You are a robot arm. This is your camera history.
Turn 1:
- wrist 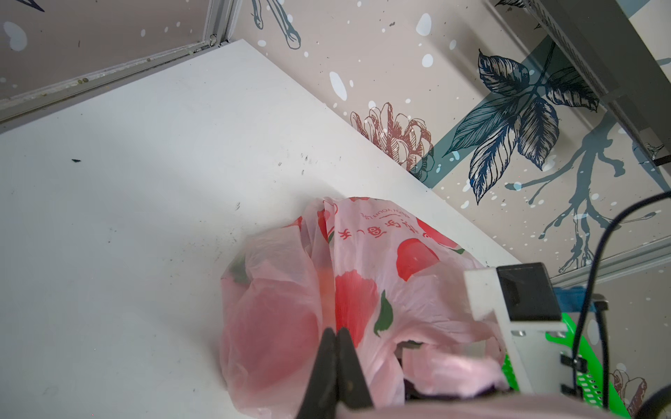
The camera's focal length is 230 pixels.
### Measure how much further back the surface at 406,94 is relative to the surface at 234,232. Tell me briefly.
By about 28 cm.

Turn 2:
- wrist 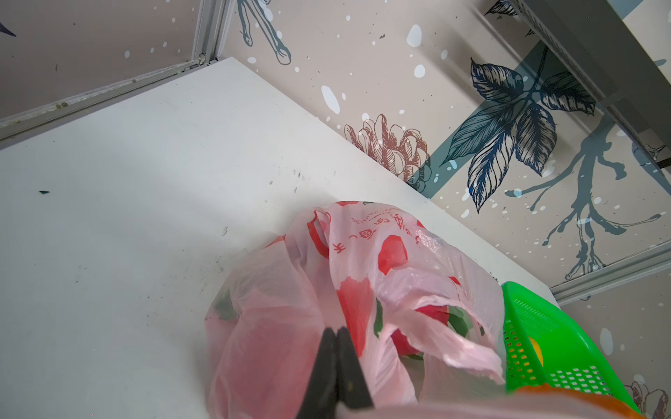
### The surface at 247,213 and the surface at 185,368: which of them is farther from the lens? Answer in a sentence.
The surface at 247,213 is deeper.

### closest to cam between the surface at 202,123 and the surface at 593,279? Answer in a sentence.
The closer one is the surface at 202,123.

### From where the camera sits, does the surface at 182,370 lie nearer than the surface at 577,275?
Yes.

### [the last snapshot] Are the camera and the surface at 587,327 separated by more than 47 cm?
Yes.

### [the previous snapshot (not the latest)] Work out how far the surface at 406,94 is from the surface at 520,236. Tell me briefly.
Best guess: 56 cm.

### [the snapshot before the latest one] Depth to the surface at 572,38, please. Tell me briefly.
Maybe 32 cm.

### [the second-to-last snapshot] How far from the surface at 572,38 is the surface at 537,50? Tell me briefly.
Approximately 18 cm.

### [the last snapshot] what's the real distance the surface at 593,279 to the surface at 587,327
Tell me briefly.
Around 14 cm.

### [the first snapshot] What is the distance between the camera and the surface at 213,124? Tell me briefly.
Estimated at 34 cm.

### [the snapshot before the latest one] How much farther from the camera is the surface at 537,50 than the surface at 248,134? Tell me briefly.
Estimated 9 cm.

